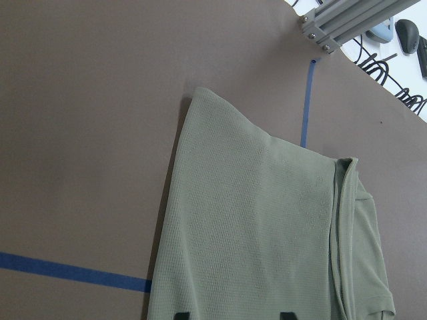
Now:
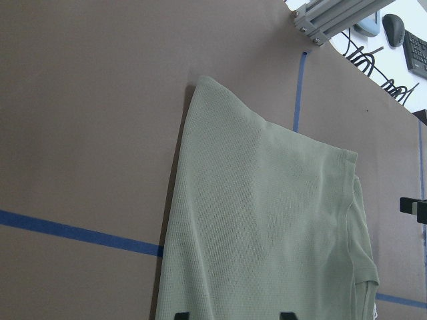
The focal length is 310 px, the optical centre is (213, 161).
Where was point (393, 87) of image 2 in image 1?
[408, 96]
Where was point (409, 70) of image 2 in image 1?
[423, 77]
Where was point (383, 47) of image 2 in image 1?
[396, 54]
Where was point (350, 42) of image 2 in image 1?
[362, 49]
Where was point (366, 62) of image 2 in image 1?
[379, 70]
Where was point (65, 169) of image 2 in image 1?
[38, 196]
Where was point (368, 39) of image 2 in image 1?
[381, 45]
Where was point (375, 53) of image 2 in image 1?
[388, 60]
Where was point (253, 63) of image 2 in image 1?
[256, 72]
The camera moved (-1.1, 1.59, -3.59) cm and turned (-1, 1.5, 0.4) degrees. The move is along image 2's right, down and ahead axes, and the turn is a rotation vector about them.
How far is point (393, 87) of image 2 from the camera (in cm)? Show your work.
Same point in image 1: (408, 96)
Lens distortion: small
With the camera's turn undone = (408, 96) rotated by (1, -1.5, -0.4) degrees = (397, 90)
Parallax in x = 397 − 393 = 4 px, too small to triangulate
Depth by eye ≈ 77.7 cm
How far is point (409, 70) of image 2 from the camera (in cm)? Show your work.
Same point in image 1: (423, 77)
Lens distortion: small
With the camera's turn undone = (423, 77) rotated by (1, -1.5, -0.4) degrees = (412, 71)
Parallax in x = 412 − 409 = 3 px, too small to triangulate
Depth by eye ≈ 99.9 cm
